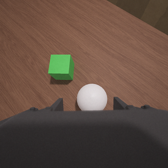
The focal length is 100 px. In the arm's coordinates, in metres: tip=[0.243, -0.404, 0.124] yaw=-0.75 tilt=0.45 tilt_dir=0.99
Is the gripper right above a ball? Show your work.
Ball: pixel (91, 98)
Spot straight below the gripper: (89, 106)
Gap right in the image ≈ 0.004 m
Gap up in the image ≈ 0.016 m
Image right, in the arm's axes = (cos(yaw), sin(yaw)) = (cos(-0.75), sin(-0.75)) = (0.732, -0.682)
Image up, in the arm's axes = (-sin(yaw), cos(yaw)) = (0.682, 0.732)
Move = gap right × image right + gap up × image up = 0.004 × (0.732, -0.682) + 0.016 × (0.682, 0.732) = (0.014, 0.009) m
Target = tip + move = (0.243, -0.404) + (0.014, 0.009) = (0.257, -0.395) m
Length of the move = √(0.014² + 0.009²) = 0.017 m
Lined up (within 0.02 m)? 0.017 < 0.02, so yes
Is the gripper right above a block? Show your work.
Block: pixel (61, 67)
Spot straight below the gripper: (89, 106)
Gap right in the image ≈ -0.063 m
Gap up in the image ≈ 0.091 m
Image right, in the arm's axes = (cos(yaw), sin(yaw)) = (cos(-0.75), sin(-0.75)) = (0.732, -0.682)
Image up, in the arm's axes = (-sin(yaw), cos(yaw)) = (0.682, 0.732)
Move = gap right × image right + gap up × image up = -0.063 × (0.732, -0.682) + 0.091 × (0.682, 0.732) = (0.016, 0.110) m
Target = tip + move = (0.243, -0.404) + (0.016, 0.110) = (0.259, -0.294) m
Length of the move = √(0.016² + 0.110²) = 0.111 m
Lined up (within 0.02 m)? 0.111 ≥ 0.02, so no
